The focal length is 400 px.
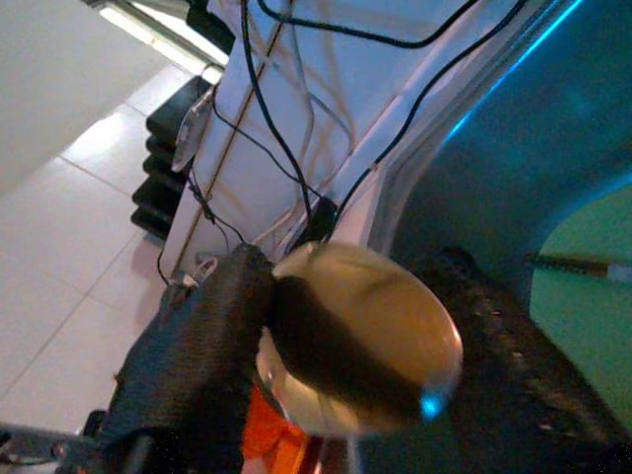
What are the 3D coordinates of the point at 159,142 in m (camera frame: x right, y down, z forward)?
(-0.289, -0.167, 0.732)

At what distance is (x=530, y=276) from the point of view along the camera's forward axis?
40.7 centimetres

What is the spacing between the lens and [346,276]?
0.085m

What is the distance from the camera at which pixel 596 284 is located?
34.1 centimetres

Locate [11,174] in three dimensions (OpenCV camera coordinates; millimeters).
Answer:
(-714, -138, 924)

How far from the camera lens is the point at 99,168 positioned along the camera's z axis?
3.364 feet

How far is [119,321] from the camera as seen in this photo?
870mm

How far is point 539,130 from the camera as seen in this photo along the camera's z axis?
0.362 meters

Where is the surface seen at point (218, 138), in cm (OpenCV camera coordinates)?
(-14.3, -13.9, 58.7)

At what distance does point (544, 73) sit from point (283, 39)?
0.892 ft

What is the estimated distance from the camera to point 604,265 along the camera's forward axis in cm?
34.1

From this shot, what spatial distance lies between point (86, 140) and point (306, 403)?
3.848ft

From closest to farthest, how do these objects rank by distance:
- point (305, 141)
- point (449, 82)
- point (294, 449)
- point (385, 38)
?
point (294, 449) < point (385, 38) < point (449, 82) < point (305, 141)

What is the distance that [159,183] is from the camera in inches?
33.27

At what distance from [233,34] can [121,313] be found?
2.135ft

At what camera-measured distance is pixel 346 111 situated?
511 millimetres

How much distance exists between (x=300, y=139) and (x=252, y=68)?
0.410 ft

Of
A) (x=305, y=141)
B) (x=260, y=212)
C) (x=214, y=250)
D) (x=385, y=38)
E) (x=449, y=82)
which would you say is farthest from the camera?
(x=214, y=250)

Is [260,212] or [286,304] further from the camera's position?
[260,212]

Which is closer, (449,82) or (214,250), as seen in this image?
(449,82)

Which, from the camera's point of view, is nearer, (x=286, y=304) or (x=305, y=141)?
(x=286, y=304)
